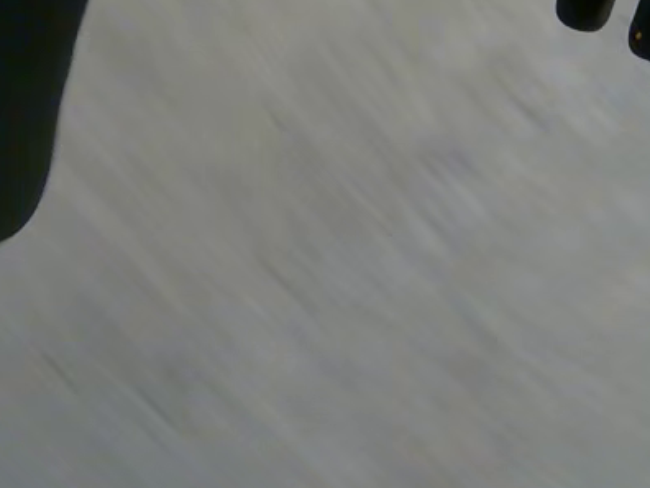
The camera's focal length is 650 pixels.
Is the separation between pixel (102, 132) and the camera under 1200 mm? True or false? True
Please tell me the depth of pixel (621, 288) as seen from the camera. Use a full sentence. The distance between the lens and pixel (621, 288) is 661 mm.
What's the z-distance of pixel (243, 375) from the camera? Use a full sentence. Pixel (243, 375) appears at a camera distance of 582 mm.
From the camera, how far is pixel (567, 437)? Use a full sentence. The depth of pixel (567, 437) is 698 mm.
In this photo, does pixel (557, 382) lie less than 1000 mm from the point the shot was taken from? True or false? True
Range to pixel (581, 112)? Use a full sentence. From the lens, pixel (581, 112) is about 610 mm away.
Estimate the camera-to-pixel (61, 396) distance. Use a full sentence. The distance between the lens and pixel (61, 396) is 542 mm.
